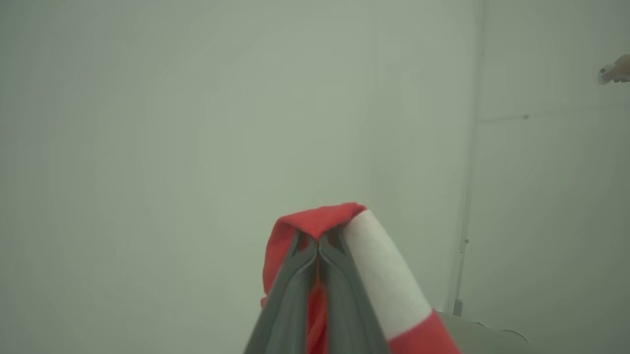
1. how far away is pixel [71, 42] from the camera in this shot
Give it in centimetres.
30.6 centimetres
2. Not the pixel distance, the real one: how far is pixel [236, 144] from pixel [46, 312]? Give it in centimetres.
37.7 centimetres
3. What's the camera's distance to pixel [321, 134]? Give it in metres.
0.530 metres
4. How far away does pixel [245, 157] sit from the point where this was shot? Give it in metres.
0.466 metres
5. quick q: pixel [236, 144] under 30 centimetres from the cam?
no
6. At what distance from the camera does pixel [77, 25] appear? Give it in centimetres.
30.7 centimetres
